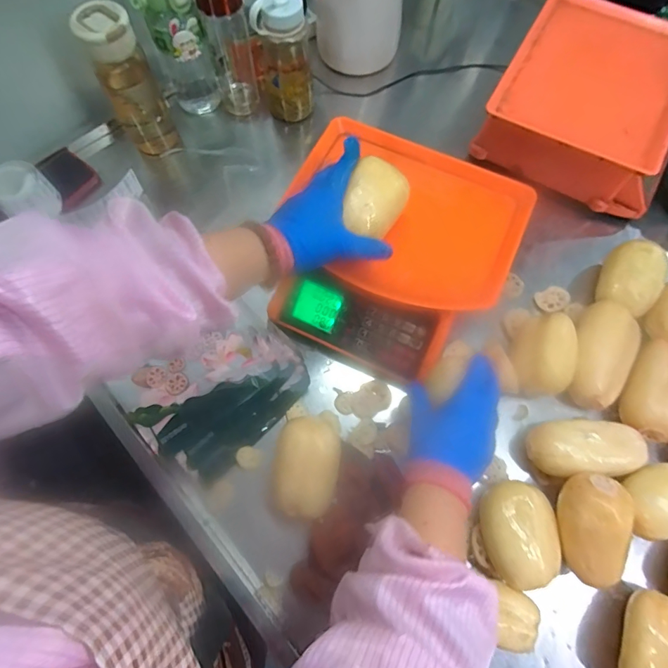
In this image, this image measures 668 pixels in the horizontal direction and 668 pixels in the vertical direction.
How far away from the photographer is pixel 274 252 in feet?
1.262

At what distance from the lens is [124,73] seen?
0.577m

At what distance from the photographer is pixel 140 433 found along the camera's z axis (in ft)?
1.737

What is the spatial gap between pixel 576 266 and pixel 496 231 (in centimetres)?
21.5

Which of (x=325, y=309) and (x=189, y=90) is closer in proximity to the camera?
(x=325, y=309)

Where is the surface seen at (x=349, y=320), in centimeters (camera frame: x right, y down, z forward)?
(2.1, -1.7, 55.0)

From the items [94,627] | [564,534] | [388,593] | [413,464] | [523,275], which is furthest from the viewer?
[523,275]

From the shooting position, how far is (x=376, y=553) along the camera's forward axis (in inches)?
13.19

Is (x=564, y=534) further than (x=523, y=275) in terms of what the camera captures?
No

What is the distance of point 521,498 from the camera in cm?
47.5

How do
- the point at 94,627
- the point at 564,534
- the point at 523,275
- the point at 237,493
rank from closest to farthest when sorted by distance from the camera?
the point at 94,627, the point at 564,534, the point at 237,493, the point at 523,275

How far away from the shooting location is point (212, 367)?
22.46 inches

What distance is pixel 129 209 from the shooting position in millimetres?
350

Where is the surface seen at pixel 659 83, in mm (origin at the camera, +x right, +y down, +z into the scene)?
(464, -357, 596)

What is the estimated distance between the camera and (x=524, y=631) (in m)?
0.430

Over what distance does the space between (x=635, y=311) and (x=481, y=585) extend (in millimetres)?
438

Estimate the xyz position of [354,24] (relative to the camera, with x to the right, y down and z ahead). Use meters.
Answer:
(0.034, -0.506, 0.685)

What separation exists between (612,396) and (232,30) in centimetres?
76.7

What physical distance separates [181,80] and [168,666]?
0.829 metres

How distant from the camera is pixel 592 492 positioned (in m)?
0.445

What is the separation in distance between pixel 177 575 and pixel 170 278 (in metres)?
0.285

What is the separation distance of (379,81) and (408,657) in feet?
2.788

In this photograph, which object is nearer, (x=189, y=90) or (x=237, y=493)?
(x=237, y=493)
